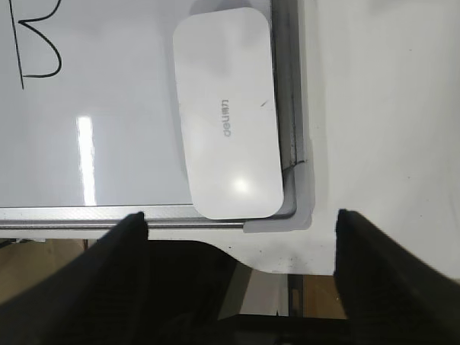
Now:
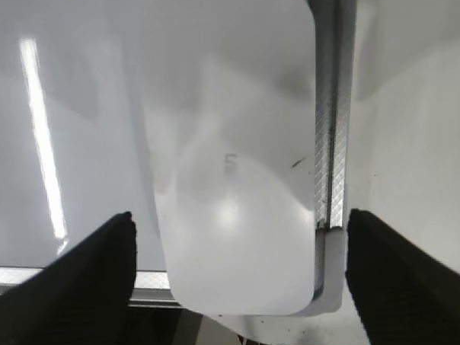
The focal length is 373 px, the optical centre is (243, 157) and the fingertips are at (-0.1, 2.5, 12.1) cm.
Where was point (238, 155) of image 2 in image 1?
[229, 100]
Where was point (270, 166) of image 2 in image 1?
[248, 106]
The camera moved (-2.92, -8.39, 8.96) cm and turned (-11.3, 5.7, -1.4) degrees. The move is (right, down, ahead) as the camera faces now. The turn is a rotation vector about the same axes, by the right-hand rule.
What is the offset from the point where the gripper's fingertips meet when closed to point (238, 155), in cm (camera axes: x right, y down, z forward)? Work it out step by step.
Same point in image 1: (229, 100)
Lens distortion: small
Without the rotation = (229, 100) rotated by (11.3, -5.7, 1.4) degrees = (192, 20)
Parallax in y = 20 - 155 = -135 px
Pixels from centre = 20 - 157 = -137 px
Depth = (focal length * move down - pixels from centre * move ahead) / parallax = (373 * (-8.39) - (-137) * 8.96) / (-135) = (-3129.47 - (-1227.52)) / (-135) = -1901.95 / (-135) = 14.1 cm
Right of the camera = (x - centre x) * depth / focal length = (238 - 243) * 14.1 / 373 = -0.2 cm
Down from the camera = (y - centre y) * depth / focal length = (155 - 157) * 14.1 / 373 = -0.1 cm
Offset = (right, down, depth) - fingertips = (-0.2, -0.1, 14.1) - (-0.1, 2.5, 12.1) = (-0.1, -2.6, 2.0) cm
If I closed now, would that point be between the fingertips? no
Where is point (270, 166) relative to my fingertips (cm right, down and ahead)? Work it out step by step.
Same point in image 1: (248, 106)
Lens distortion: small
Without the rotation = (248, 106) rotated by (11.3, -5.7, 1.4) degrees = (212, 27)
Parallax in y = 27 - 166 = -139 px
Pixels from centre = 27 - 157 = -130 px
Depth = (focal length * move down - pixels from centre * move ahead) / parallax = (373 * (-8.39) - (-130) * 8.96) / (-139) = (-3129.47 - (-1164.8)) / (-139) = -1964.67 / (-139) = 14.1 cm
Right of the camera = (x - centre x) * depth / focal length = (270 - 243) * 14.1 / 373 = 1.0 cm
Down from the camera = (y - centre y) * depth / focal length = (166 - 157) * 14.1 / 373 = 0.3 cm
Offset = (right, down, depth) - fingertips = (1.0, 0.3, 14.1) - (-0.1, 2.5, 12.1) = (1.1, -2.2, 2.0) cm
If I closed now, would that point be between the fingertips? no
